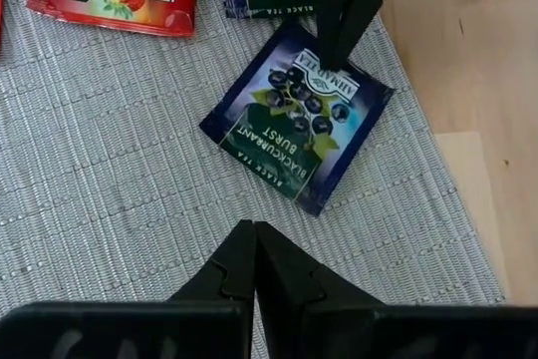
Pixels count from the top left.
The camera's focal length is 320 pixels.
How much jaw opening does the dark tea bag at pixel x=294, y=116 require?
About 64 millimetres, judging by the image.
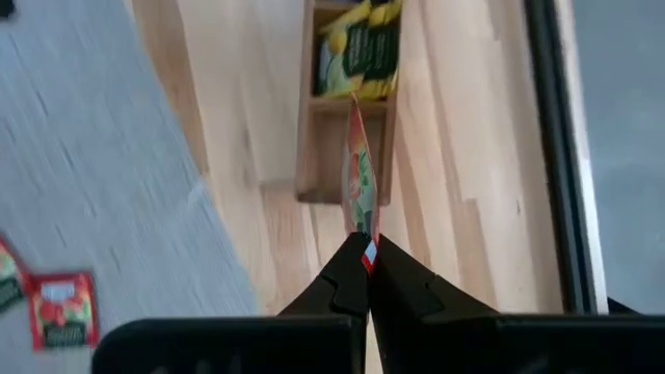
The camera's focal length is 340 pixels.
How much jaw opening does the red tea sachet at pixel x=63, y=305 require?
About 64 millimetres, judging by the image.
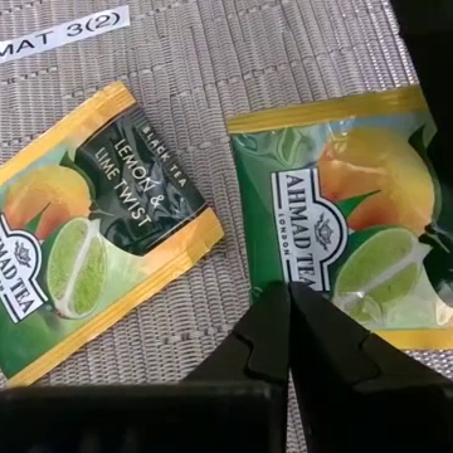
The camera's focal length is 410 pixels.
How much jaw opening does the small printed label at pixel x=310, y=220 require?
About 16 millimetres, judging by the image.
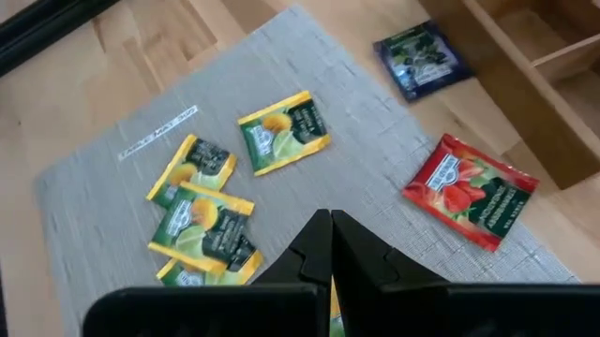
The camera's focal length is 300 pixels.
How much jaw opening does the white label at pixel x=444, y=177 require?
About 17 millimetres, judging by the image.
